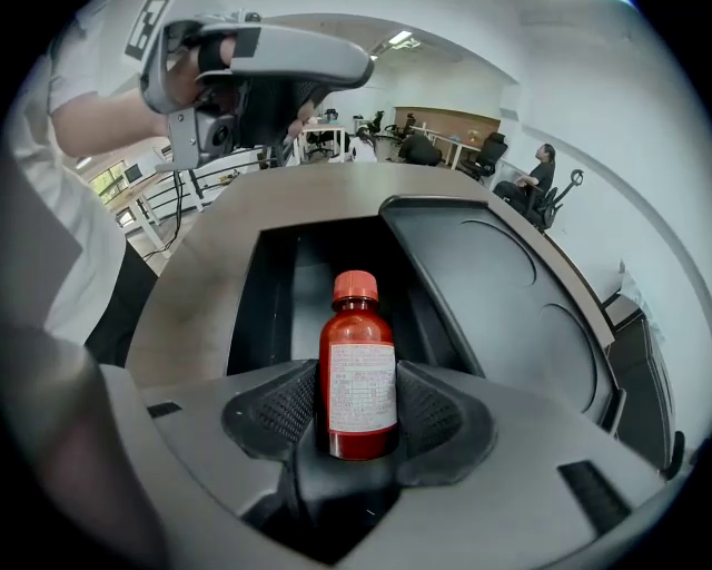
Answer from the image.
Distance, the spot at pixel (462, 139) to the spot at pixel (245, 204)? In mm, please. 4833
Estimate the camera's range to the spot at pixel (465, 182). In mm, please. 481
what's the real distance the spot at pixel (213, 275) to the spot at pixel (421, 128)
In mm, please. 6237
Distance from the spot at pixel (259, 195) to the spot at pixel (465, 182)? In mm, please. 639
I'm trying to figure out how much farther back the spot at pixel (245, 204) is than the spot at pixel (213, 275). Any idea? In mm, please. 117
